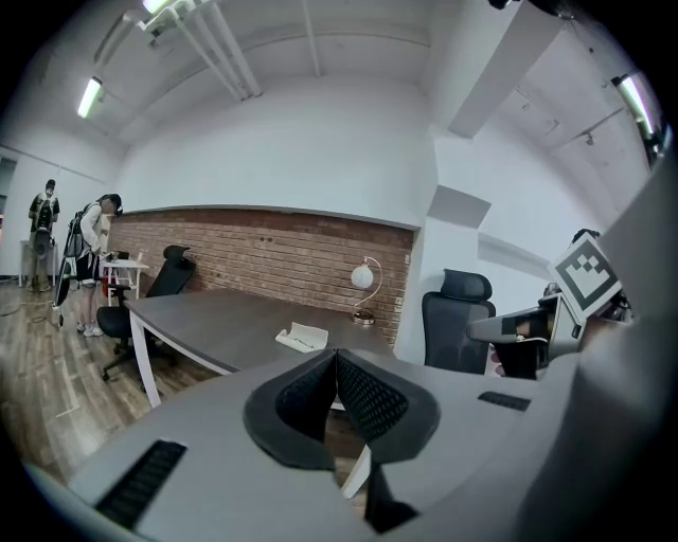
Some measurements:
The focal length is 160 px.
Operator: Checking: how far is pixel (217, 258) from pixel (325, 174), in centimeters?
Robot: 114.8 cm
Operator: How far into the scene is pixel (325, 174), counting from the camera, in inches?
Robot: 39.6 in
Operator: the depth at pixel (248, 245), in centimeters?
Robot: 120.0 cm
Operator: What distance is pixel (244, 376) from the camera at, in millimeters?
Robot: 63 mm
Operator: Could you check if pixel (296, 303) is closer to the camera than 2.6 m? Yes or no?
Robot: Yes
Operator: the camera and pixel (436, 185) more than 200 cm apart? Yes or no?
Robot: No
